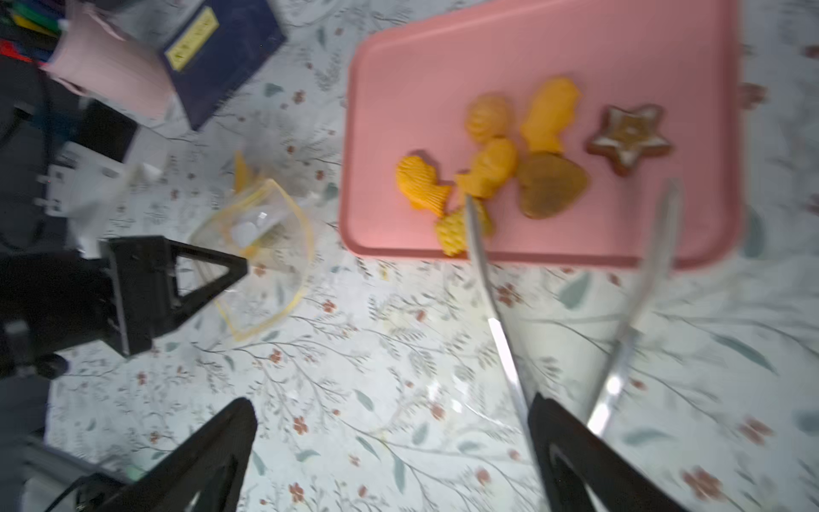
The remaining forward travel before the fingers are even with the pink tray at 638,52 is 20.0 centimetres.
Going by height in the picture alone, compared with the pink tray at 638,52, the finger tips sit lower.
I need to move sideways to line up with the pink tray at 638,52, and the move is 18.4 centimetres to the right.
